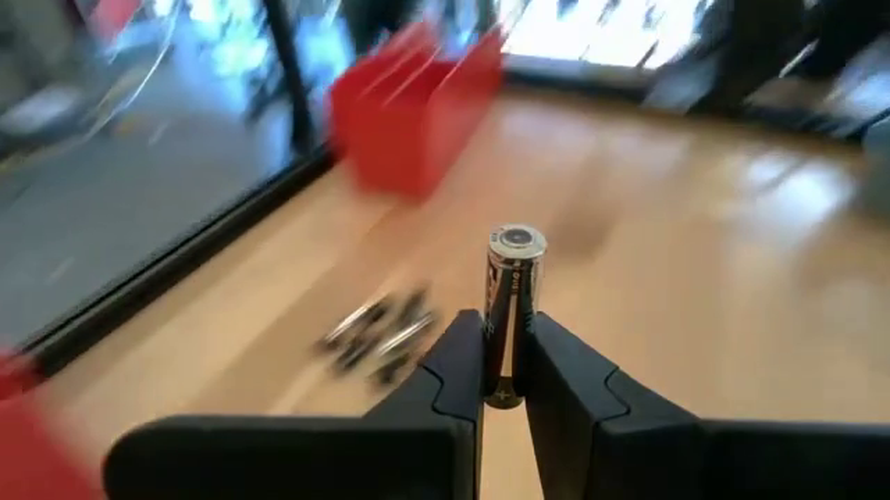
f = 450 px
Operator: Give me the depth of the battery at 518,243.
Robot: Roughly 8.6 cm from the viewpoint.
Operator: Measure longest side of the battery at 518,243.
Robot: Probably 4.0 cm.
